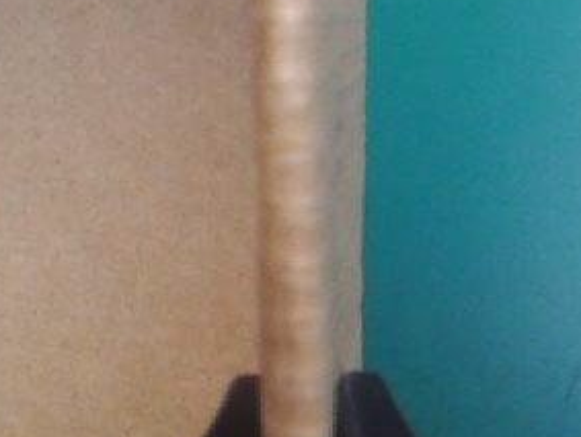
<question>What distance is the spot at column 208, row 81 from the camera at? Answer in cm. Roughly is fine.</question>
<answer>The depth is 16 centimeters.</answer>
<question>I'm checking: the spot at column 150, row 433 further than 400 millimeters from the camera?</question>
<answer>No</answer>
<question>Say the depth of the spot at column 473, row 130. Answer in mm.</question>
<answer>It's roughly 438 millimeters from the lens.</answer>
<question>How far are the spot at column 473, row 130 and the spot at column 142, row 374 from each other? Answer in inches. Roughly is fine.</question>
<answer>They're about 11 inches apart.</answer>
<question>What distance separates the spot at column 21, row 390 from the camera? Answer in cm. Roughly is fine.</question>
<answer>18 centimeters, roughly.</answer>
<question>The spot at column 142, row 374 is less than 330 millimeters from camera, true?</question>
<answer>Yes</answer>
